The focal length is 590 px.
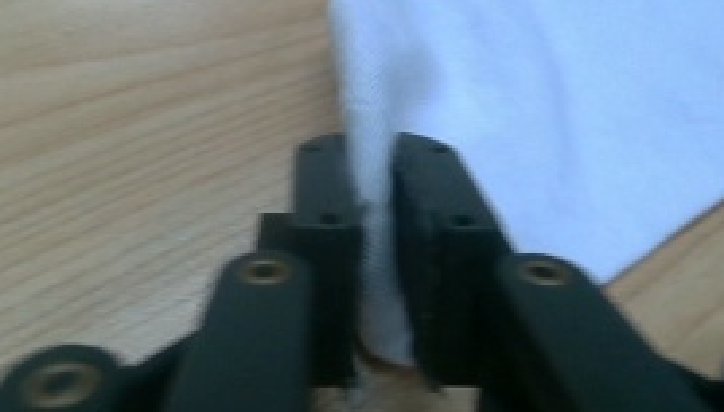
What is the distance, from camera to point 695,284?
119mm

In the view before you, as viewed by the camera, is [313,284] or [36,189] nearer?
[313,284]

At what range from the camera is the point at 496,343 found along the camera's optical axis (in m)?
0.076

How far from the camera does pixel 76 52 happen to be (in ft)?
0.410

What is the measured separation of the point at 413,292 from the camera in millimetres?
88

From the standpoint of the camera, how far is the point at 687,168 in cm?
11.9

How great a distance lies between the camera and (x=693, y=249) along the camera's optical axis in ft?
0.401

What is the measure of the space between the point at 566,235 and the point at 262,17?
0.084 m

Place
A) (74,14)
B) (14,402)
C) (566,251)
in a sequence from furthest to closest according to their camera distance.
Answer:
(74,14), (566,251), (14,402)

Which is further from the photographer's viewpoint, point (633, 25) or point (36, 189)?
point (633, 25)

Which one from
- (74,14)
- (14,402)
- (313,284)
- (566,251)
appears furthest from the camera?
(74,14)

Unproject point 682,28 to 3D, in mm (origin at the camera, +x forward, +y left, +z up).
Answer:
(144, -77, 43)

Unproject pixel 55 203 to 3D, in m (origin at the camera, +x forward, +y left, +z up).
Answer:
(0.108, 0.059, 0.001)

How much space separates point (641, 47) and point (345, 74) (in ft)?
0.240

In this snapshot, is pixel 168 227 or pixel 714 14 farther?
pixel 714 14

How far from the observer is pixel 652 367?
0.199 ft

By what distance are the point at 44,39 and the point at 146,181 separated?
45 mm

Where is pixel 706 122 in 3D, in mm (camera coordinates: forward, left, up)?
(128, -73, 18)

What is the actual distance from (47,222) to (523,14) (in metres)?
0.112

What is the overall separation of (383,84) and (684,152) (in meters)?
0.063

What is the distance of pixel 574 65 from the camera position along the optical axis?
0.130 m

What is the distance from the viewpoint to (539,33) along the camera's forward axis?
0.134m

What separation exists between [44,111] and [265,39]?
0.050 m
